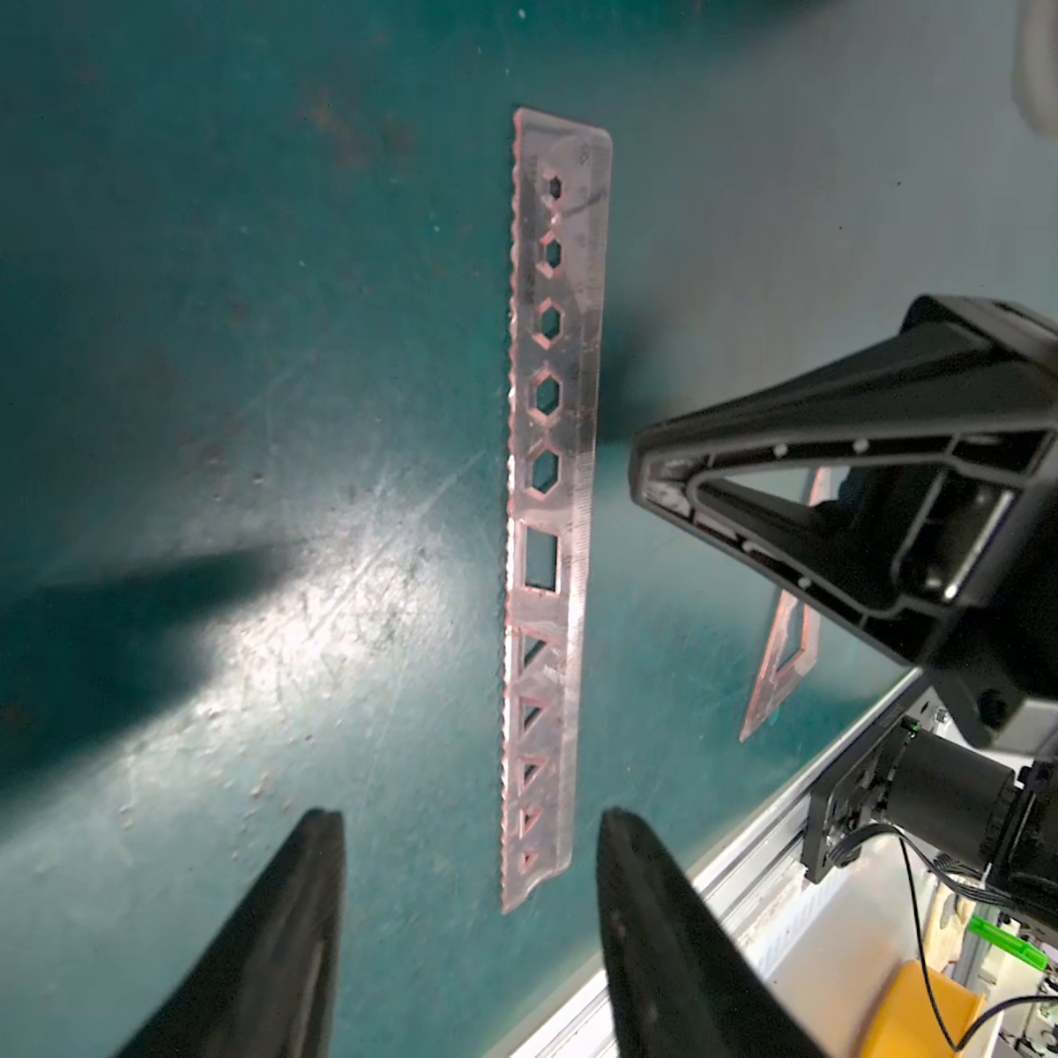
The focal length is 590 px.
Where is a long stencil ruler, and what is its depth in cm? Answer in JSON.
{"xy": [562, 152], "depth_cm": 13.7}
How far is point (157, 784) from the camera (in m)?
0.111
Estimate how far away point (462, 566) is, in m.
0.145
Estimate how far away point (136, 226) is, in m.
0.091
